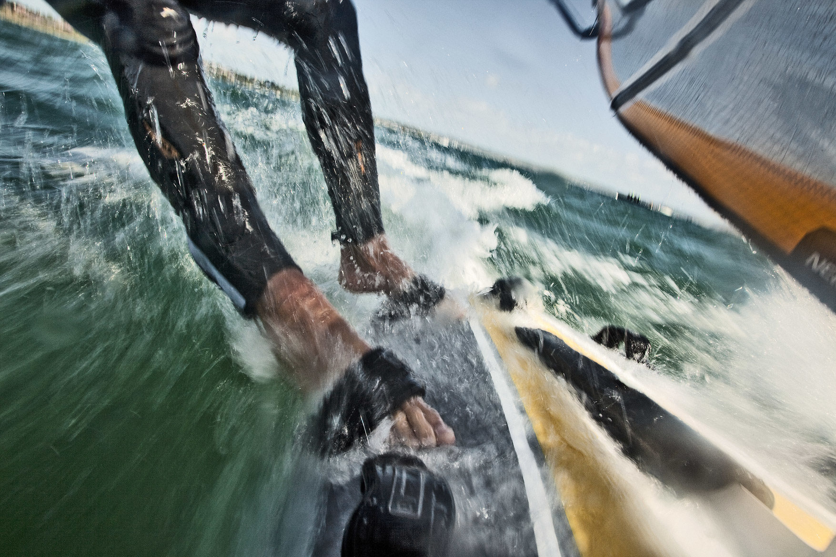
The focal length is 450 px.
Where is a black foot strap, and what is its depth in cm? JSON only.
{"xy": [363, 400], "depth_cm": 58.2}
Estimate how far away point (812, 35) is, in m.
0.867
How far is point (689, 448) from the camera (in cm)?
57.6
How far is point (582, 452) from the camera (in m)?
0.598
